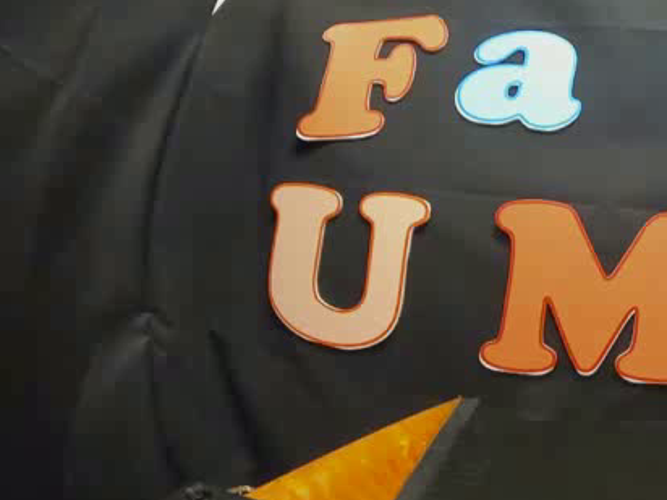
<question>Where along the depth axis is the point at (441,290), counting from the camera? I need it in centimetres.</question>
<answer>The distance from the camera to the point at (441,290) is 80.3 centimetres.</answer>
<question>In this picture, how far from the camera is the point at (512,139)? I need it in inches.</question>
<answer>From the lens, the point at (512,139) is about 31.3 inches away.</answer>
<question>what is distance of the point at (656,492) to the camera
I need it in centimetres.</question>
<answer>From the viewpoint of this photo, the point at (656,492) is 61.7 centimetres away.</answer>
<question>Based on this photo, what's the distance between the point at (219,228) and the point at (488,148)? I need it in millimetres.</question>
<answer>The point at (219,228) and the point at (488,148) sit about 553 millimetres from each other.</answer>
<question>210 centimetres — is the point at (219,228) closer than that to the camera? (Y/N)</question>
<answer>Y</answer>
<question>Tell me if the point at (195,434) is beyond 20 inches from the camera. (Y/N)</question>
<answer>Y</answer>
